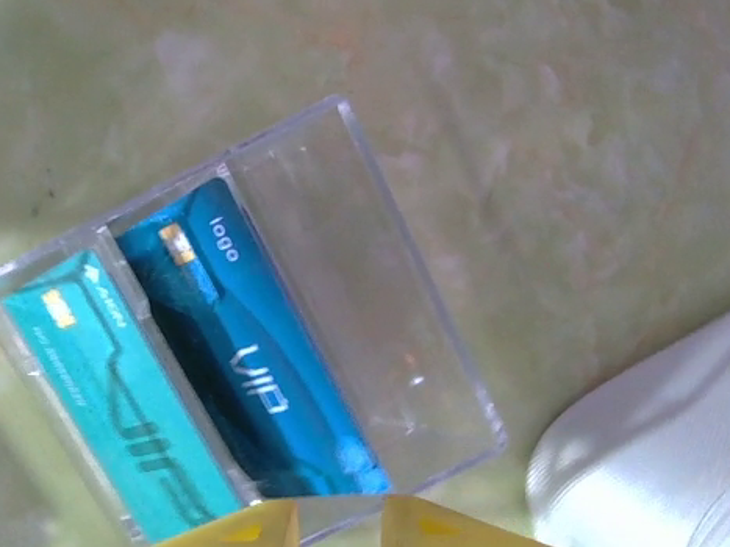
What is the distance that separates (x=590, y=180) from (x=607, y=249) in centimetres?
2.8

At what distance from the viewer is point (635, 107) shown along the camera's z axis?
243 millimetres

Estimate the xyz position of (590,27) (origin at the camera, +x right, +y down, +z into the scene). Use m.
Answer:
(0.085, -0.093, 0.236)

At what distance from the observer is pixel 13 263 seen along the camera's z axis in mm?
187

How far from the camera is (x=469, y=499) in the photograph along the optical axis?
234 millimetres

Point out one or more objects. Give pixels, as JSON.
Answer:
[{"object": "clear tray", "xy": [404, 303]}]

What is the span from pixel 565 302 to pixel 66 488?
192mm

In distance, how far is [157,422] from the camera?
0.165m

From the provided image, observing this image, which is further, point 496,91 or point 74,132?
point 496,91

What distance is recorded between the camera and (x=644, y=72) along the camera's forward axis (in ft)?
0.799

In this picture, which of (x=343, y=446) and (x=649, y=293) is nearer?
(x=343, y=446)

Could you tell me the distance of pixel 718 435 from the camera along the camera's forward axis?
18.7 centimetres

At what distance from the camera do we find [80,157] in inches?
7.50

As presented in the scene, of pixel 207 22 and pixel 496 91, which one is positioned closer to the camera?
pixel 207 22

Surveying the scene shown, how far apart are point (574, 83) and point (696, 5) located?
63 mm

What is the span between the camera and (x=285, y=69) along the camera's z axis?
0.677ft

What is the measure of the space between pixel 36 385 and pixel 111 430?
35 millimetres

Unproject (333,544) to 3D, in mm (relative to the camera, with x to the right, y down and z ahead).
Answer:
(-12, 99, 219)
